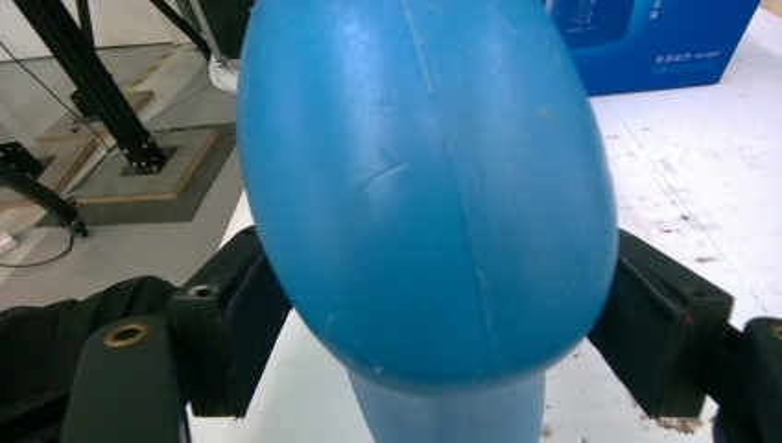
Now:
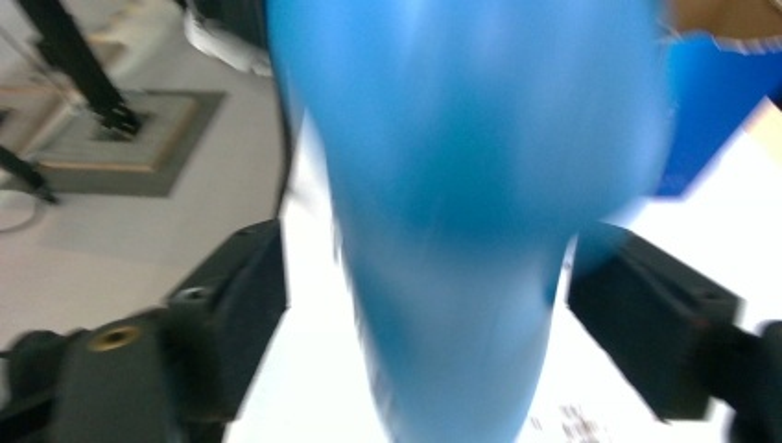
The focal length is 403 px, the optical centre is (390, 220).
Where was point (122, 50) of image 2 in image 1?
[152, 97]
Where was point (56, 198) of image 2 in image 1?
[88, 230]
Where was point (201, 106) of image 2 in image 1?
[221, 136]
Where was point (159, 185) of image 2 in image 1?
[183, 210]
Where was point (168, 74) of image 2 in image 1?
[193, 113]
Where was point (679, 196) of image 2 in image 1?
[711, 79]
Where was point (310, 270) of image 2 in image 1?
hidden
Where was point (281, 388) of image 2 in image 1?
hidden
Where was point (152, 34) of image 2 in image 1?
[179, 81]
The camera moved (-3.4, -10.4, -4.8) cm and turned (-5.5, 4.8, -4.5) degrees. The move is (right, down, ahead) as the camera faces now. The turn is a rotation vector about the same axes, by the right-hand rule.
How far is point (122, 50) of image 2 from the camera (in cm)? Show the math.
In image 1: (152, 97)
Lens distortion: small
With the camera's turn undone = (152, 97) rotated by (5.5, -4.8, 4.5) degrees = (107, 23)
Disparity in y = 23 − 50 = -27 px
Pixels from centre = 23 − 220 = -197 px
Depth = (focal length × move down − pixels from centre × move ahead) / disparity = (403 × (-10.4) − (-197) × (-4.8)) / (-27) = (-4191.2 − 945.6) / (-27) = -5136.8 / (-27) = 190.3 cm
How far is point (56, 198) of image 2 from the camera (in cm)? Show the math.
In image 1: (88, 230)
Lens distortion: small
With the camera's turn undone = (88, 230) rotated by (5.5, -4.8, 4.5) degrees = (32, 164)
Disparity in y = 164 − 198 = -34 px
Pixels from centre = 164 − 220 = -56 px
Depth = (focal length × move down − pixels from centre × move ahead) / disparity = (403 × (-10.4) − (-56) × (-4.8)) / (-34) = (-4191.2 − 268.8) / (-34) = -4460 / (-34) = 131.2 cm
